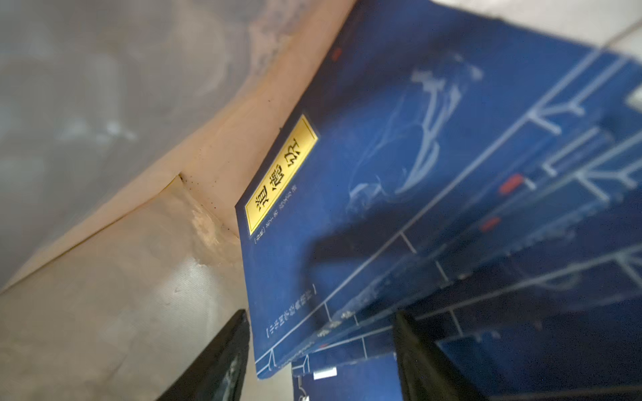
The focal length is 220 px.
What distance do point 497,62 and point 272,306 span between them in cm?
13.5

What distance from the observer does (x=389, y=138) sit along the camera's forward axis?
0.291 ft

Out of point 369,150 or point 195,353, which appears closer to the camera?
point 369,150

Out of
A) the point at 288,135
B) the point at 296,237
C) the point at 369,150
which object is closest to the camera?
the point at 369,150

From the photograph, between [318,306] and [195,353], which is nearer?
[318,306]

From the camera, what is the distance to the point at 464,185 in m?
0.066

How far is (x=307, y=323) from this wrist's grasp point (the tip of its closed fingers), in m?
0.011

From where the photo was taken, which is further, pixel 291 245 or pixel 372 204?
pixel 291 245

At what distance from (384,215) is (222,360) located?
0.233ft

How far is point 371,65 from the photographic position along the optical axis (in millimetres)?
103

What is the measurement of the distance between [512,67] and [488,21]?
1.8 centimetres

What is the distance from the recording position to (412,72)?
8.5 cm

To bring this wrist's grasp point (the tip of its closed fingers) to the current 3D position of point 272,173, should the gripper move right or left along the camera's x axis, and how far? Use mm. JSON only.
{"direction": "left", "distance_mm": 32}

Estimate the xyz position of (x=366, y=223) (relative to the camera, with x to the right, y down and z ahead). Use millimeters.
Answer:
(20, 10, 91)

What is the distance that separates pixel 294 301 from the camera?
11.3cm

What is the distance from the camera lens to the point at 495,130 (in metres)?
0.062

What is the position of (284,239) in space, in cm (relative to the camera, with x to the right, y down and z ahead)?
(-1.9, 2.3, 13.1)

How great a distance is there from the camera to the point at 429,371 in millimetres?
66

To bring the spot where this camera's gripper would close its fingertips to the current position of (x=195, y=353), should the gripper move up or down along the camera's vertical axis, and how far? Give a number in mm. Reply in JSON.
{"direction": "down", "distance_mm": 53}

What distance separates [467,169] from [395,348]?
7.7cm

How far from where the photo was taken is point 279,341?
0.376 ft

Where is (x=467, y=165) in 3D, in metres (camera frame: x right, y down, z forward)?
(0.045, -0.009, 0.067)

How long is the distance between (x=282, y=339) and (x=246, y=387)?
3.06 inches

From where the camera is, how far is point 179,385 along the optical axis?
0.197 feet

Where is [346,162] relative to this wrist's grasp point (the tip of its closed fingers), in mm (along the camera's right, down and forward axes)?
(13, -66, 10)

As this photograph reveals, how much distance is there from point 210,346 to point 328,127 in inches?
3.96

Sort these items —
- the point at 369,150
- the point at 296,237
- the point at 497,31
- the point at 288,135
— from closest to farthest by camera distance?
the point at 497,31 → the point at 369,150 → the point at 296,237 → the point at 288,135
